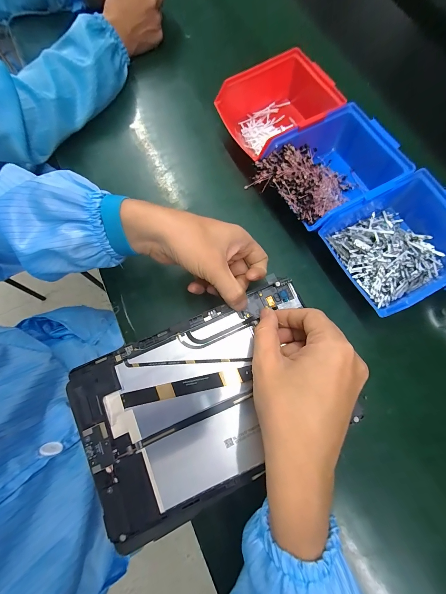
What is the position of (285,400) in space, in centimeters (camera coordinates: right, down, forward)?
(4.2, 7.0, 17.5)

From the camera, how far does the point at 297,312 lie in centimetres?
22.6

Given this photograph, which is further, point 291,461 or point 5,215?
point 5,215

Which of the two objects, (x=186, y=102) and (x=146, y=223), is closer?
(x=146, y=223)

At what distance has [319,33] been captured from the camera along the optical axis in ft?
3.728

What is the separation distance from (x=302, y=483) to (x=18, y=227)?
29.8 cm

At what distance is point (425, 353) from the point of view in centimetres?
30.1

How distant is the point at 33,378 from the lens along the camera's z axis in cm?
28.3

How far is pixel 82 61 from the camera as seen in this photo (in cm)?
36.9

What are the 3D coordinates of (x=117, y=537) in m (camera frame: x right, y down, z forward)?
(-0.086, 0.196, 0.211)

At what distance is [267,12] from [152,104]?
1.225 metres

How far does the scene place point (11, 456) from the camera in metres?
0.227

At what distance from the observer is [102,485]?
0.732 ft

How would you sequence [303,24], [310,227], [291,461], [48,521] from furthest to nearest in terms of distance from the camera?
[303,24] → [310,227] → [48,521] → [291,461]

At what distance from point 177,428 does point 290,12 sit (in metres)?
1.648

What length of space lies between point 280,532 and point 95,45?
0.585m

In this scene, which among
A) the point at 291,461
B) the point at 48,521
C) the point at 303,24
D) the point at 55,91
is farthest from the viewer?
the point at 303,24

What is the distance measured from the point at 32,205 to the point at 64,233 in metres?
0.035

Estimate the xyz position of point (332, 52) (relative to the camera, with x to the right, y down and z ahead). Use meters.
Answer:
(0.495, -1.105, 1.171)

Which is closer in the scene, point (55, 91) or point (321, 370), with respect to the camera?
point (321, 370)

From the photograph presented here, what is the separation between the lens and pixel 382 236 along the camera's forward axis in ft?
1.048

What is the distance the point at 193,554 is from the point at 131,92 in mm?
1279

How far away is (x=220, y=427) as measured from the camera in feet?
1.615
